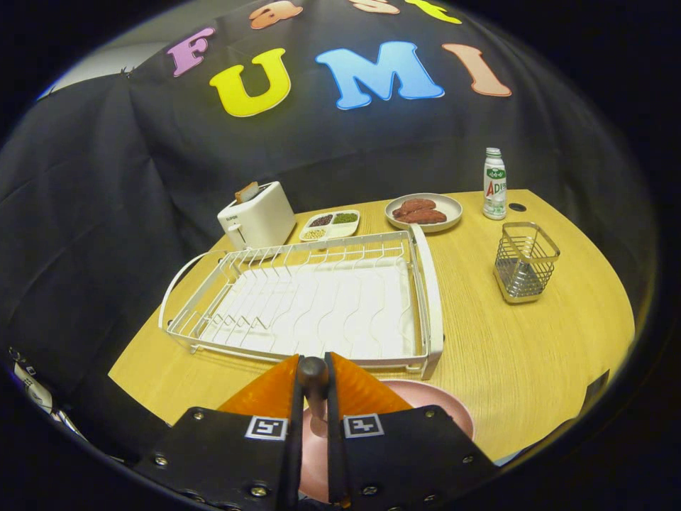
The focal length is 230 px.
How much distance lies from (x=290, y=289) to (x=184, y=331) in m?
0.235

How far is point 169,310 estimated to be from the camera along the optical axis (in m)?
0.444

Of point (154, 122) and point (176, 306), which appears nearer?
point (176, 306)

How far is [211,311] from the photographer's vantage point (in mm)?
399

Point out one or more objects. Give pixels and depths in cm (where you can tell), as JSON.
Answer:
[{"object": "wooden table", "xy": [514, 355]}, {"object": "dish rack", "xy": [309, 298], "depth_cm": 38.1}, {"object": "spoon", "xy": [313, 383]}]

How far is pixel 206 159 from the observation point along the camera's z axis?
2.246 feet

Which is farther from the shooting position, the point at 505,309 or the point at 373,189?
the point at 373,189

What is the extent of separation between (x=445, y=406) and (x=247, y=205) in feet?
1.785

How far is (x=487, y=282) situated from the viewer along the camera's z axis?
32.1 cm

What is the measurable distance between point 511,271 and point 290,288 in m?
0.386

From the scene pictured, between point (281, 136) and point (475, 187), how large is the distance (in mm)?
648

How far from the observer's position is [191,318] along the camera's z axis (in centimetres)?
37.8

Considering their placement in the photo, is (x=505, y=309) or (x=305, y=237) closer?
(x=505, y=309)

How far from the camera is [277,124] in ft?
1.995

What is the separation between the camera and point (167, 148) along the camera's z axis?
2.133 feet

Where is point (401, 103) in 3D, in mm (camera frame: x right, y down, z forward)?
(193, -514, 527)

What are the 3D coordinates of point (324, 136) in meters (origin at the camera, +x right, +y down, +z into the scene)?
(-0.039, -0.418, 0.625)

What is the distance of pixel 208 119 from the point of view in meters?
0.588
